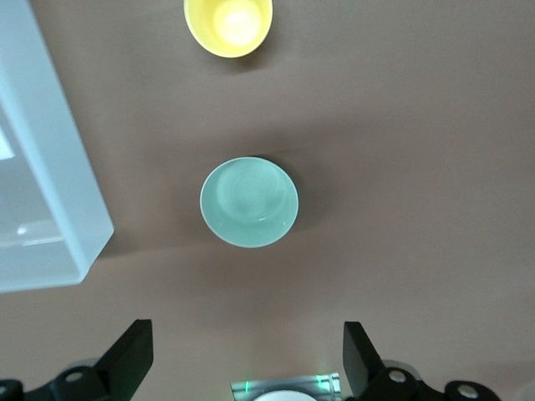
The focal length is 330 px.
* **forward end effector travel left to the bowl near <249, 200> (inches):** 11.2
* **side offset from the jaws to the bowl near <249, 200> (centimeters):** left: 1.8
